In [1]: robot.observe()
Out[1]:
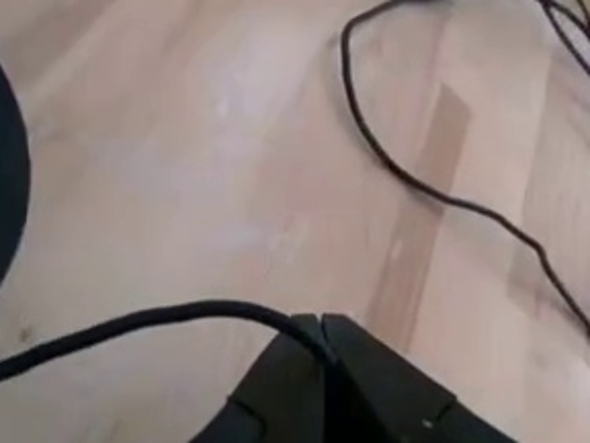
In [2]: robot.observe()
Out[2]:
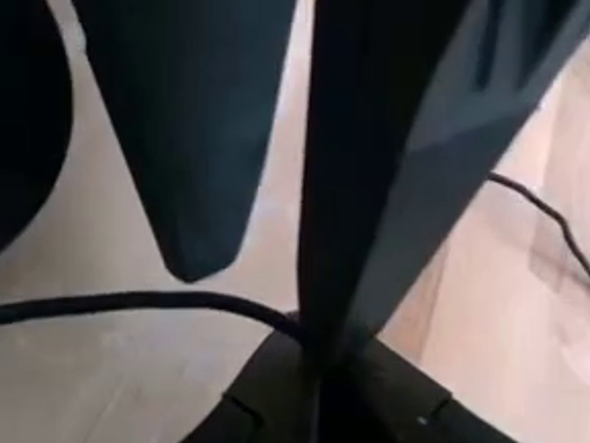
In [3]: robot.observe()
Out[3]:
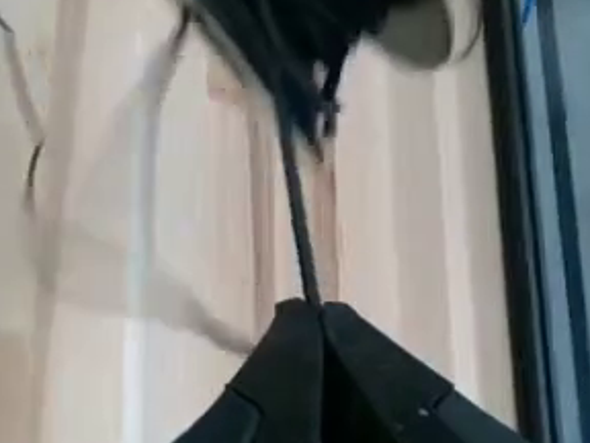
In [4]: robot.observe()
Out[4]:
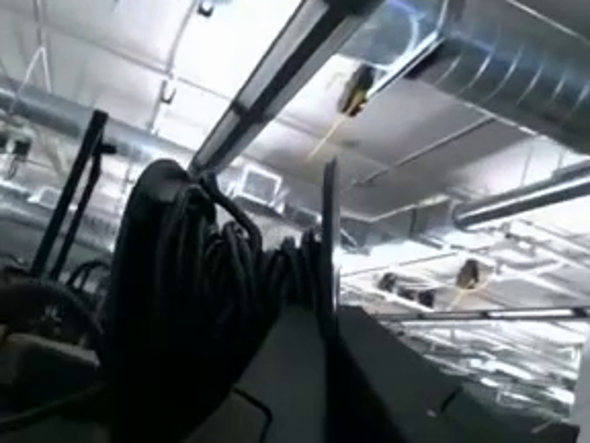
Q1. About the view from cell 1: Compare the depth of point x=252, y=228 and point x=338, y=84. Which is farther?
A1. point x=338, y=84

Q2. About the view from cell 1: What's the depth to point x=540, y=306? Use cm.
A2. 20.7

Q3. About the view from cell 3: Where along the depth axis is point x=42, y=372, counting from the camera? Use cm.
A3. 30.8

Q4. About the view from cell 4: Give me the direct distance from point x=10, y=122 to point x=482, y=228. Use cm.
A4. 374.6

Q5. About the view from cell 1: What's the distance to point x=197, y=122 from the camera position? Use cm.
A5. 15.6

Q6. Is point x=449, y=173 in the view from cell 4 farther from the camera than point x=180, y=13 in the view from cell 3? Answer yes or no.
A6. Yes.

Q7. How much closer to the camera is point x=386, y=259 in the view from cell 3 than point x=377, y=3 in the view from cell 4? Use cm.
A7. 176.4

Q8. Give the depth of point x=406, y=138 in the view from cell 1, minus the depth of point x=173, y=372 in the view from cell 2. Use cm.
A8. 7.3

